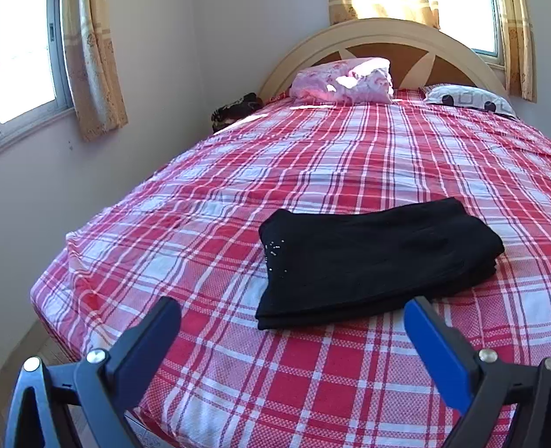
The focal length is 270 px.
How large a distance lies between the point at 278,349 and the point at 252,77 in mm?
2063

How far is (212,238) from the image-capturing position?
0.413 metres

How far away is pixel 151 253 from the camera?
0.396 metres

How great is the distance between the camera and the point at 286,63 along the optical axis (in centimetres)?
170.7

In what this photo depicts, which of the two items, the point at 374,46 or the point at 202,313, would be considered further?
the point at 374,46

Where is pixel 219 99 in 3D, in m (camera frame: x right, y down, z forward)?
(-0.481, -1.031, 2.041)

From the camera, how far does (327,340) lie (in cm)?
24.3

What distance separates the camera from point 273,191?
51.5 cm

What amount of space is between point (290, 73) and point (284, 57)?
13.2 centimetres

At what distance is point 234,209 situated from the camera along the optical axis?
47.8 cm

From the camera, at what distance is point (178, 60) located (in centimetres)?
166.0

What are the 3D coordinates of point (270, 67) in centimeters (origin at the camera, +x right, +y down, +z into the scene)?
(-4.9, -117.8, 178.0)

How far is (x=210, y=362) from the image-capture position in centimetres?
23.9

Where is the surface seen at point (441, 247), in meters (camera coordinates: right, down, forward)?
(0.196, 0.029, 0.275)

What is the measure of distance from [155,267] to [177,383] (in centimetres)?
19.3

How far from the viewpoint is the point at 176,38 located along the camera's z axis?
5.166 ft

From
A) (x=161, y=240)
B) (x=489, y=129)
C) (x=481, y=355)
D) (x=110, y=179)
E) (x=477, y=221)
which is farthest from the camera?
(x=110, y=179)

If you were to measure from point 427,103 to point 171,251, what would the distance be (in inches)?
57.95

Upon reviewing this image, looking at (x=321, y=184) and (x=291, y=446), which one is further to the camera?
(x=321, y=184)

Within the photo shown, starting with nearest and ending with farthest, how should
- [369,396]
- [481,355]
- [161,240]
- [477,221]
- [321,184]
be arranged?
[481,355]
[369,396]
[477,221]
[161,240]
[321,184]

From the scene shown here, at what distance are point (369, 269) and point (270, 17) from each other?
6.731 ft

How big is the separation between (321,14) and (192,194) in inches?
68.96

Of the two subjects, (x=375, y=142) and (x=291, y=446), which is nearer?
(x=291, y=446)
